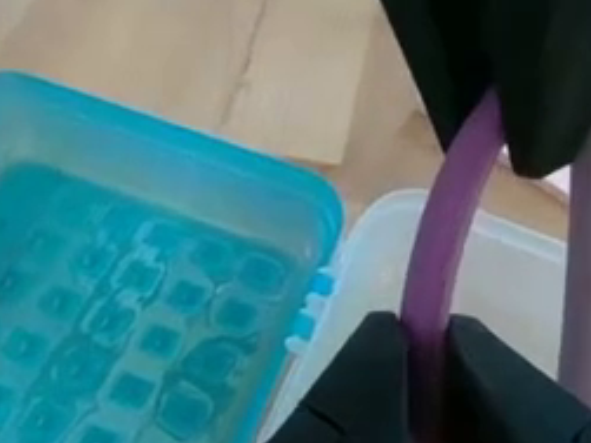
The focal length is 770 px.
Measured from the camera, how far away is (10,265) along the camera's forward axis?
9.69 inches

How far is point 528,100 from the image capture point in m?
0.097

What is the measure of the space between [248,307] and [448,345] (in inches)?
6.02

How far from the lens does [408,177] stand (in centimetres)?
27.4

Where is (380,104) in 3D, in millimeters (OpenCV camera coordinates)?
(34, -45, 296)

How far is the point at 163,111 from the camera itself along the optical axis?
0.289m

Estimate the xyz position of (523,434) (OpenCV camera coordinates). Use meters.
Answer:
(0.020, 0.019, 0.067)

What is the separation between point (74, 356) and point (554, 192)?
17.1 centimetres

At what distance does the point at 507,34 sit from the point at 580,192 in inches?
1.10

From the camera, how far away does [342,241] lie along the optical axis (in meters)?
0.251

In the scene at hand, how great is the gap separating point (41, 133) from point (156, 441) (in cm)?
12.1

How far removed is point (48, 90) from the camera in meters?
0.272

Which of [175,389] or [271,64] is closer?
[175,389]

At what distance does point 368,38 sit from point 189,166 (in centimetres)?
10.8

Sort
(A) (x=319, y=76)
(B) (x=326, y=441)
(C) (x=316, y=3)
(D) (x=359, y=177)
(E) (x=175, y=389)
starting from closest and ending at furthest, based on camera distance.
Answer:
(B) (x=326, y=441) < (E) (x=175, y=389) < (D) (x=359, y=177) < (A) (x=319, y=76) < (C) (x=316, y=3)

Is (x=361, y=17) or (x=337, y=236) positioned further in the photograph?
(x=361, y=17)

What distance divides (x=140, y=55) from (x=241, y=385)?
14.8 cm

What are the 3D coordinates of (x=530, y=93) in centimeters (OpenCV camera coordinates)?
(3.1, -1.7, 9.6)

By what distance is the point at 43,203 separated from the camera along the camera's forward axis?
26.1 cm

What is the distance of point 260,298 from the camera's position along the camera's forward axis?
0.242 metres

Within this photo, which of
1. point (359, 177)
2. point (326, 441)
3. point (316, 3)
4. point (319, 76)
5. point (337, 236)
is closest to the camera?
point (326, 441)

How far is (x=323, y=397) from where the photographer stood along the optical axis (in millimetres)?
76

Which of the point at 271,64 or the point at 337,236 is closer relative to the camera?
the point at 337,236
